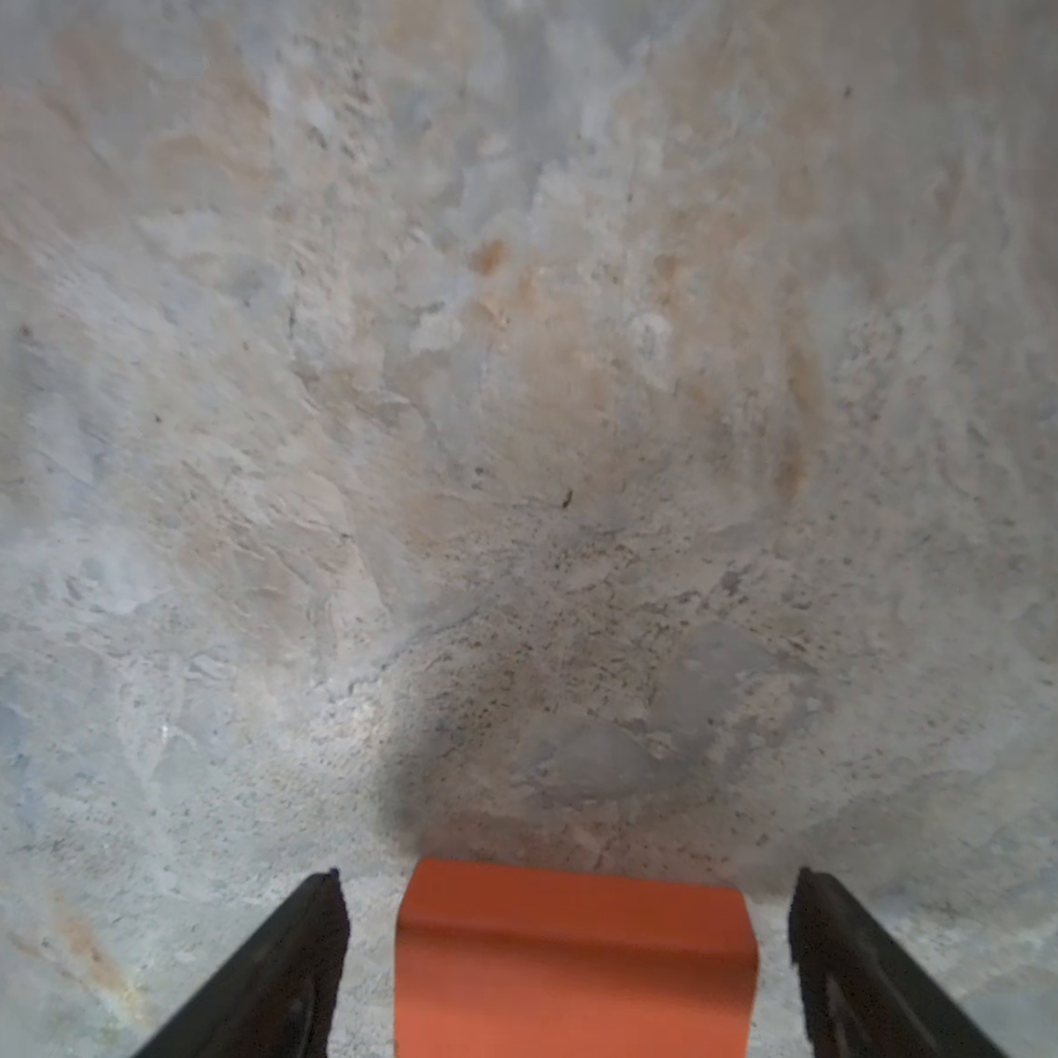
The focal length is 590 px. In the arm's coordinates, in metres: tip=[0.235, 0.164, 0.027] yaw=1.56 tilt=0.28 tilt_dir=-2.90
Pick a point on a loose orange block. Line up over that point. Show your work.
Loose orange block: pixel (576, 971)
Going straight down, the gripper lands at: (562, 882)
Error right in the picture ~ 0.002 m
Error up in the picture ~ -0.009 m
Picture right, in the arm's axes = (cos(yaw), sin(yaw)) = (cos(1.56), sin(1.56)) = (0.011, 1.000)
Picture up, in the arm's axes = (-sin(yaw), cos(yaw)) = (-1.000, 0.011)
Move = error right * picture right + error up * picture up = 0.002 * (0.011, 1.000) + (-0.009) * (-1.000, 0.011) = (0.009, 0.002) m
Goal = tip + move = (0.235, 0.164) + (0.009, 0.002) = (0.244, 0.166) m
Length of the move = sqrt(0.009**2 + 0.002**2) = 0.009 m
Already lined up (within 0.02 m)? 0.009 < 0.02, so yes
